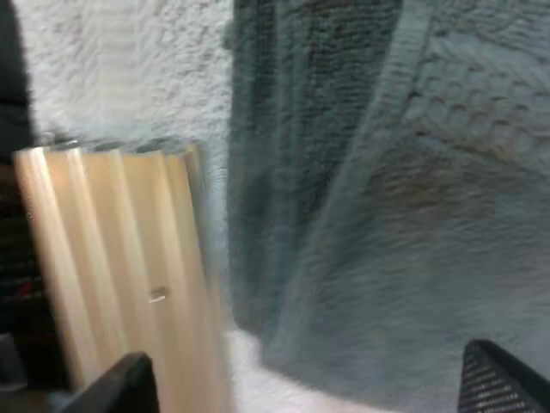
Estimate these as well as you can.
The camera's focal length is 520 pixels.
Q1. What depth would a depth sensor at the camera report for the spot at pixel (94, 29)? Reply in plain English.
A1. 176 millimeters.

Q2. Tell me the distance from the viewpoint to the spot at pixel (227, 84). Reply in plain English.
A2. About 165 millimeters.

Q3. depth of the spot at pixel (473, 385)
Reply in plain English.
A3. Its depth is about 89 millimeters.

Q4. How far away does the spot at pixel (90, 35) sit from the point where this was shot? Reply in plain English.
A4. Looks like 178 millimeters.

